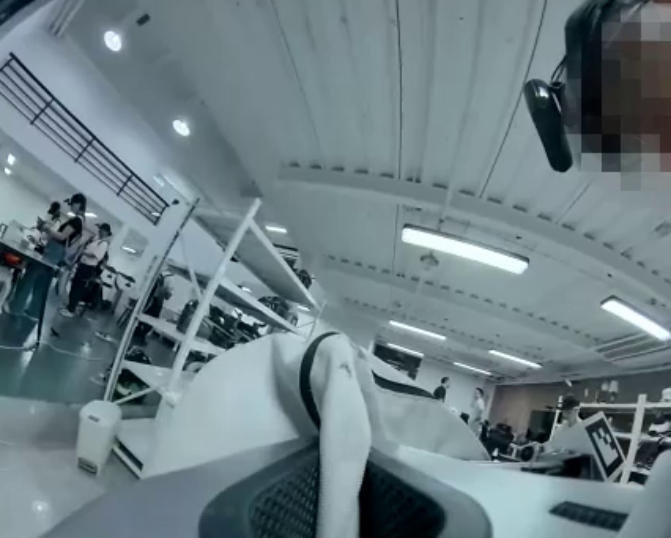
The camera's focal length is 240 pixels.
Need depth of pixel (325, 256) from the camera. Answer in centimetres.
about 415.6 centimetres
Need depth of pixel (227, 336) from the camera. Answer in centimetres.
about 155.3 centimetres
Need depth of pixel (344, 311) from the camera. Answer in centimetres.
about 521.1 centimetres
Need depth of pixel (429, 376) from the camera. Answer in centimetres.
about 525.7 centimetres
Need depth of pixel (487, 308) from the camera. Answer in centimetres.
about 328.5 centimetres
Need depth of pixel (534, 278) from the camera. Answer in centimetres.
about 239.9 centimetres
